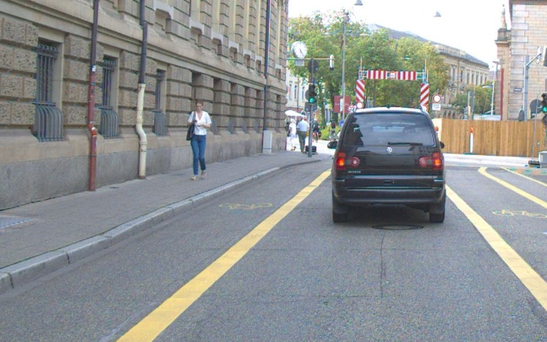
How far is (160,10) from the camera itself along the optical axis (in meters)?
23.1

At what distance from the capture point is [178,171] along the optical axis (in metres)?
25.2

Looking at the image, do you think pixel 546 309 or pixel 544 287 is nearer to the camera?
pixel 546 309

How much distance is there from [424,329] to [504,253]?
4.35 meters

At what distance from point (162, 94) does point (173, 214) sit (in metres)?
9.33

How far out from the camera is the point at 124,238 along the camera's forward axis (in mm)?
12754

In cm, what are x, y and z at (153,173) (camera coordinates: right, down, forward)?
(-285, 5, 2264)

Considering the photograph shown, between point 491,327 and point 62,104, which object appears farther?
point 62,104

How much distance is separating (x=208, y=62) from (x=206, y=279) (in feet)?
64.3

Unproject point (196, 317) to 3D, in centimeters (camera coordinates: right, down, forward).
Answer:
(-61, 113, 770)

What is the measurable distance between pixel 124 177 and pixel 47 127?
164 inches

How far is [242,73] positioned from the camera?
115 feet

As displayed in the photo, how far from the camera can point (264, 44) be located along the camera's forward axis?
4226cm

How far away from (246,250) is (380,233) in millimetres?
2418

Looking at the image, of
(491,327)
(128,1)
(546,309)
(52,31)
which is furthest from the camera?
(128,1)

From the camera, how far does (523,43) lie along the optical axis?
57715 mm

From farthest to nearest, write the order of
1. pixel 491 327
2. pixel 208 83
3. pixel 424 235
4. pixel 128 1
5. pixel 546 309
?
pixel 208 83
pixel 128 1
pixel 424 235
pixel 546 309
pixel 491 327

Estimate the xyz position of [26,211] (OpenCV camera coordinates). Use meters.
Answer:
(-3.61, 0.56, 14.16)

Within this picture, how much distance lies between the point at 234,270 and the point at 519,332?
154 inches

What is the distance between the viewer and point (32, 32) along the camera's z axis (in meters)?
14.8

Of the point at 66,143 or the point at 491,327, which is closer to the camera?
the point at 491,327

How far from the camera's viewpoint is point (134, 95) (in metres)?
20.8

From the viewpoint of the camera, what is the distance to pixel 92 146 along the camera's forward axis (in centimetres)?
1779
